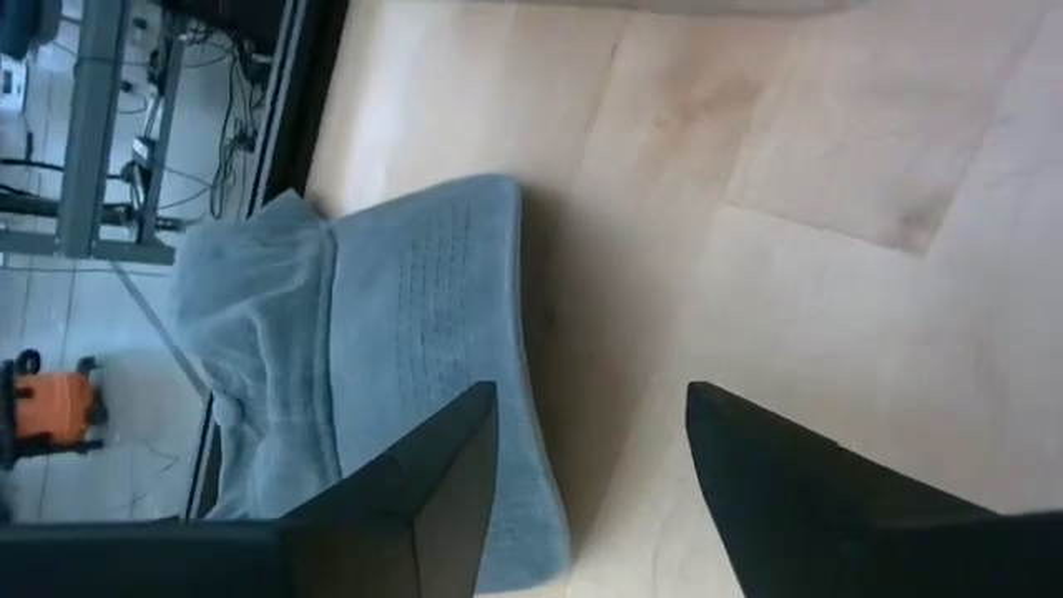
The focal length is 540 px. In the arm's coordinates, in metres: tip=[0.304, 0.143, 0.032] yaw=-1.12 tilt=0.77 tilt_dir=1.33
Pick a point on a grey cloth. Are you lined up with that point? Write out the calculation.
Grey cloth: at (349, 316)
Going straight down, the gripper lands at: (674, 388)
Error right in the image ≈ -0.085 m
Error up in the image ≈ 0.021 m
Image right, in the arm's axes = (cos(yaw), sin(yaw)) = (cos(-1.12), sin(-1.12)) = (0.436, -0.900)
Image up, in the arm's axes = (-sin(yaw), cos(yaw)) = (0.900, 0.436)
Move = error right × image right + error up × image up = -0.085 × (0.436, -0.900) + 0.021 × (0.900, 0.436) = (-0.018, 0.086) m
Target = tip + move = (0.304, 0.143) + (-0.018, 0.086) = (0.286, 0.229) m
Distance to move = √((-0.018)² + 0.086²) = 0.088 m
Lined up (within 0.02 m)? 0.088 ≥ 0.02, so no
